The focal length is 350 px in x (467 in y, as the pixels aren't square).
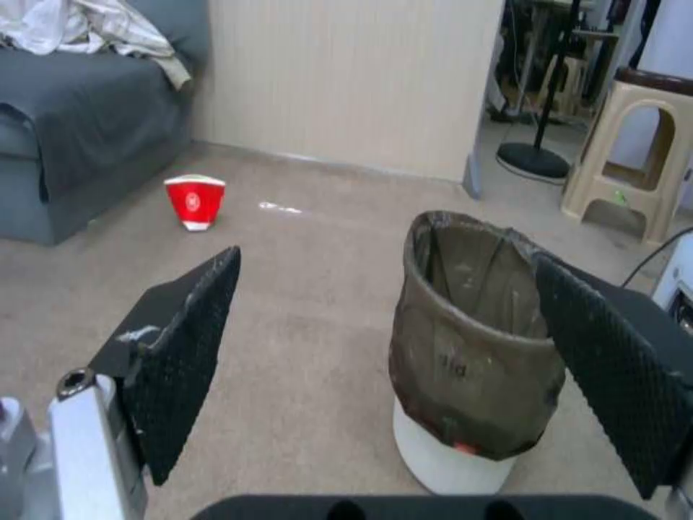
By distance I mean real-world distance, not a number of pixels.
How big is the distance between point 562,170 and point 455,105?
0.790 metres

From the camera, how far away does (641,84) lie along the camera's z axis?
4.089 feet

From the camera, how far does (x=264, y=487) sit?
488mm

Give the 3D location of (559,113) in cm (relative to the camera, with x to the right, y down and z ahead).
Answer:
(202.6, -106.9, 334.2)

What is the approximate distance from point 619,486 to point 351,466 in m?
0.424

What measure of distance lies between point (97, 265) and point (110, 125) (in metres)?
0.311

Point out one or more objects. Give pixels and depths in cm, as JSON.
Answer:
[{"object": "trash can", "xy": [473, 347], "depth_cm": 39.8}]

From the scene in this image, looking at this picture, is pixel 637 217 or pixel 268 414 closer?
pixel 268 414

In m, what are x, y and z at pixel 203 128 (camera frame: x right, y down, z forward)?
(-0.589, -0.419, 1.454)

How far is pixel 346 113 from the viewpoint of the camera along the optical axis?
1441mm

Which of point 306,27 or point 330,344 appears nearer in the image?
point 330,344

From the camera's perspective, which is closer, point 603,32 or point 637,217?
point 637,217

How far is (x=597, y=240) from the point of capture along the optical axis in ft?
4.406

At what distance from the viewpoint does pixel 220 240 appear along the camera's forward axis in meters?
0.949

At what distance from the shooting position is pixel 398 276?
96.3 cm

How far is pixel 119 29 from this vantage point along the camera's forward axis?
1.036 meters

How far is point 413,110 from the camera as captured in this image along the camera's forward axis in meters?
1.440

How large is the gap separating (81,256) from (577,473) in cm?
101.7
